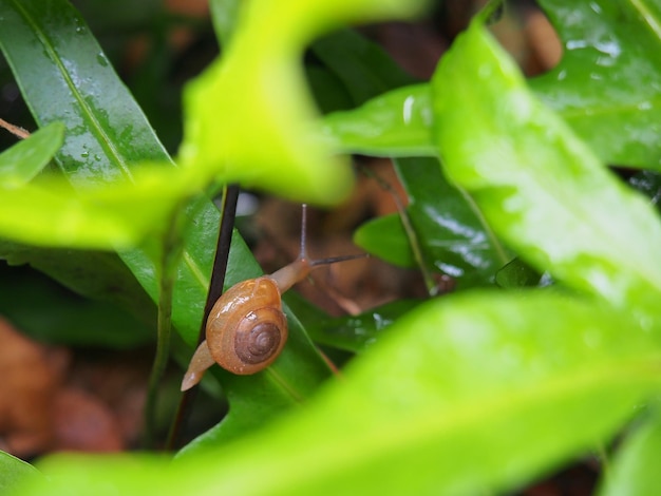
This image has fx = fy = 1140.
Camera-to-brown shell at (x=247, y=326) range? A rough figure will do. Estimated at 18 cm.
